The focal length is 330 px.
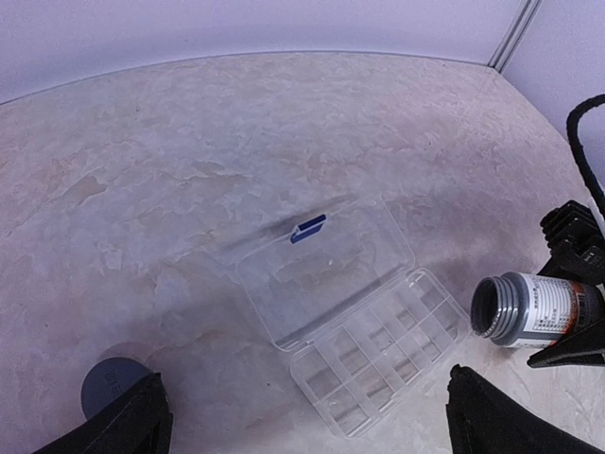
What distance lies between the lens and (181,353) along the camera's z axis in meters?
0.191

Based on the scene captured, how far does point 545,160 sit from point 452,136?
0.200 meters

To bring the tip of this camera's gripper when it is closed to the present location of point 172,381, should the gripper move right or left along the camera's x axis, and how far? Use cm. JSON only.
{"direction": "left", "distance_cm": 8.2}

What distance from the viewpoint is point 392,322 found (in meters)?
0.232

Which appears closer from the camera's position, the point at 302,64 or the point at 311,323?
the point at 311,323

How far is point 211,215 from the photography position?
253 mm

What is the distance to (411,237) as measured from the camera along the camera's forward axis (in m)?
0.280

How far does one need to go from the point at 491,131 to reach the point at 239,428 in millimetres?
481

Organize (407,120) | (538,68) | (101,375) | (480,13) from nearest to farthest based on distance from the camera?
(101,375) < (407,120) < (480,13) < (538,68)

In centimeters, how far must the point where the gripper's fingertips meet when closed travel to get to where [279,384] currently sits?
11.0

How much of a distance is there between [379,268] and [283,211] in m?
0.089

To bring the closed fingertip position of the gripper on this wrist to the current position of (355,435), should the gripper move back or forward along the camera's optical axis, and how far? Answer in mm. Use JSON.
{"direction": "forward", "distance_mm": 87}

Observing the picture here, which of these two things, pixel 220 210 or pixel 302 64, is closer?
pixel 220 210

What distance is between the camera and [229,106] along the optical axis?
1.096ft

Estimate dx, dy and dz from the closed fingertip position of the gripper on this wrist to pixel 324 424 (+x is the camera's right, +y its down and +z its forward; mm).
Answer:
(12, 71, 89)

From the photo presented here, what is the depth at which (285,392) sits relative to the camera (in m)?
0.191

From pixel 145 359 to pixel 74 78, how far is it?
37.9 cm

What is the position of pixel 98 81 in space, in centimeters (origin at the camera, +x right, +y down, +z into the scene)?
(-25.0, -17.8, 32.8)

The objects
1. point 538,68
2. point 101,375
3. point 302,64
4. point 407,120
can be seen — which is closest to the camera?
point 101,375

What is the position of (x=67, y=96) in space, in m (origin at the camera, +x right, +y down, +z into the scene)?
(-0.279, -0.154, 0.305)

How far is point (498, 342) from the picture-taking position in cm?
18.8

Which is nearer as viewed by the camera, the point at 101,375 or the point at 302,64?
the point at 101,375

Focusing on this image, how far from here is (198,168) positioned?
10.94 inches

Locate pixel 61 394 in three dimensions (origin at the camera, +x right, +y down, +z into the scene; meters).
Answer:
(-0.153, 0.106, 0.154)

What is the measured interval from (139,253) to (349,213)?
0.172 m

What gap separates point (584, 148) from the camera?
1.656 feet

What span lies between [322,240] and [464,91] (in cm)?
41.6
